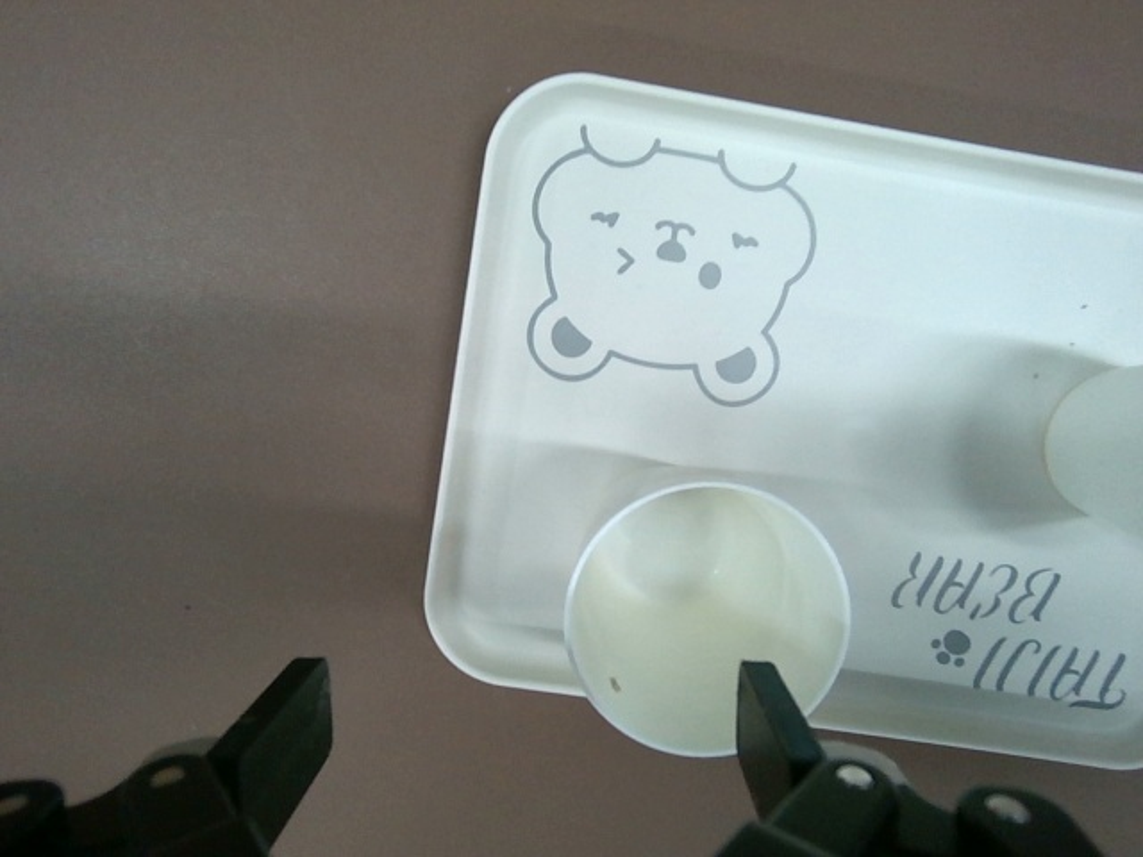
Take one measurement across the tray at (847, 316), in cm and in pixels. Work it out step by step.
Physical span ≈ 22.4 cm
Edge pixels: (456, 368), (1040, 446)
Span in pixels = √((1040 − 456)² + (446 − 368)²) = 589 px
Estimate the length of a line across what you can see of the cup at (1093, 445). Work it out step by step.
Physical span ≈ 5.2 cm
Edge pixels: (1093, 377), (1093, 516)
Span in pixels = 516 − 377 = 139 px
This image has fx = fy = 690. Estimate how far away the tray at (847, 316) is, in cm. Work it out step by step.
Depth = focal length × physical span / span in pixels = 690 × 22.4 / 589 = 26.2 cm
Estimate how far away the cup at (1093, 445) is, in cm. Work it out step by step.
Depth = focal length × physical span / span in pixels = 690 × 5.2 / 139 = 25.8 cm
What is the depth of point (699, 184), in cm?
24.8
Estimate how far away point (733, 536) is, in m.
0.265
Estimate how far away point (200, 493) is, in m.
0.261
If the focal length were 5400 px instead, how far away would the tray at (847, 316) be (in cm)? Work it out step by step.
Depth = focal length × physical span / span in pixels = 5400 × 22.4 / 589 = 205.4 cm
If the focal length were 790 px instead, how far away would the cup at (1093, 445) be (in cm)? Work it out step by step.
Depth = focal length × physical span / span in pixels = 790 × 5.2 / 139 = 29.6 cm
